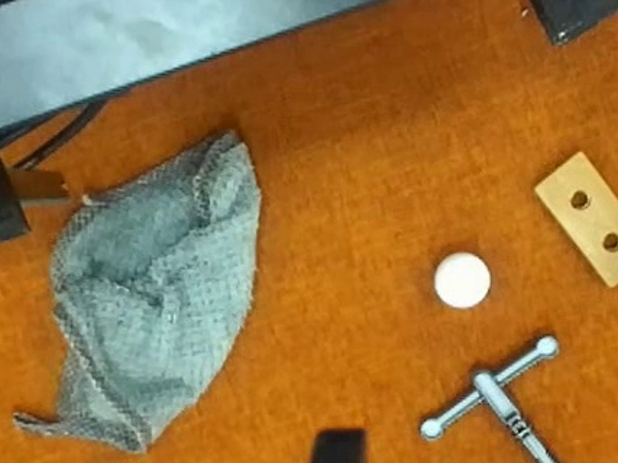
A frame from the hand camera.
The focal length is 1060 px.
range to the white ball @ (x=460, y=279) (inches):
26.8
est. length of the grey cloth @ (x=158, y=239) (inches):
7.9
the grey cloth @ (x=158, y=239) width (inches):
5.0
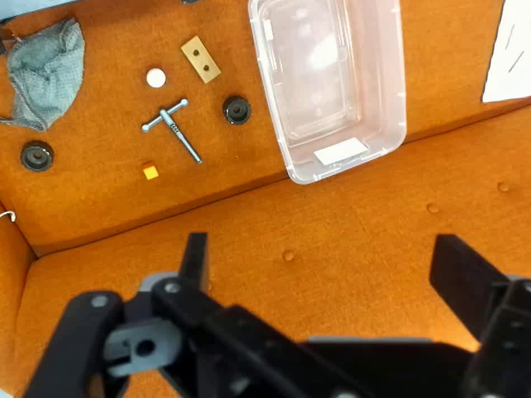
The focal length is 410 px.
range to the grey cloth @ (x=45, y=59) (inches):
29.4
